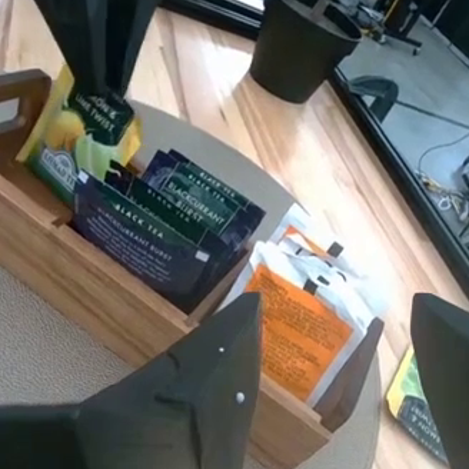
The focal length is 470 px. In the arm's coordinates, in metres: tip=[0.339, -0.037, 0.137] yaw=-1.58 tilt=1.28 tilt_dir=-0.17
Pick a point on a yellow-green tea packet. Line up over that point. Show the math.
Yellow-green tea packet: at (85, 135)
Going straight down, the gripper lands: below the image
Gap right in the image ≈ -0.096 m
Gap up in the image ≈ 0.154 m
Image right, in the arm's axes = (cos(yaw), sin(yaw)) = (cos(-1.58), sin(-1.58)) = (-0.009, -1.000)
Image up, in the arm's axes = (-sin(yaw), cos(yaw)) = (1.000, -0.009)
Move = gap right · image right + gap up · image up = -0.096 · (-0.009, -1.000) + 0.154 · (1.000, -0.009) = (0.155, 0.095) m
New position = tip + move = (0.339, -0.037) + (0.155, 0.095) = (0.494, 0.058) m
Length of the move = √(0.155² + 0.095²) = 0.182 m
Lined up to begin with (within 0.02 m)? 0.182 ≥ 0.02, so no
